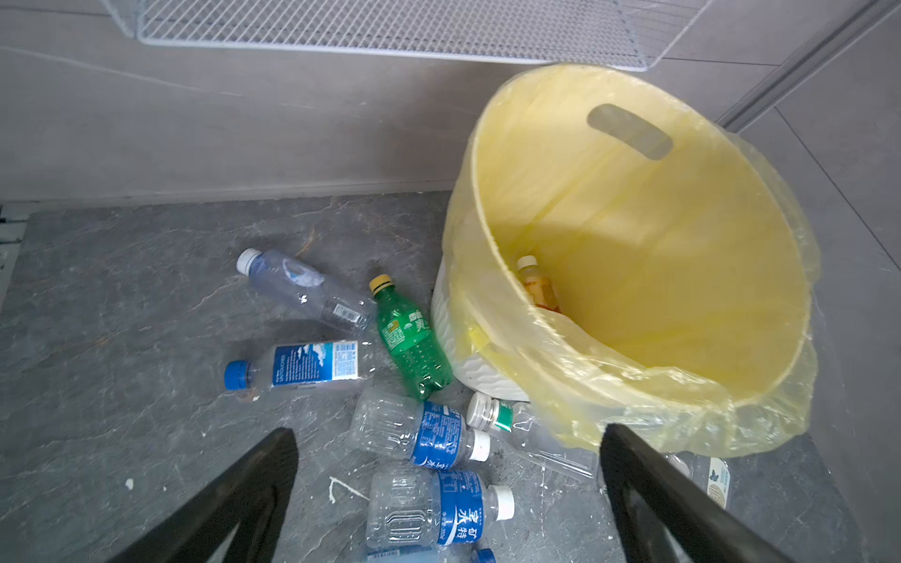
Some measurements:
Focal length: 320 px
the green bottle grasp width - 5.9 cm.
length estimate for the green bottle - 15.9 cm.
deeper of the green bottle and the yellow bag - The green bottle.
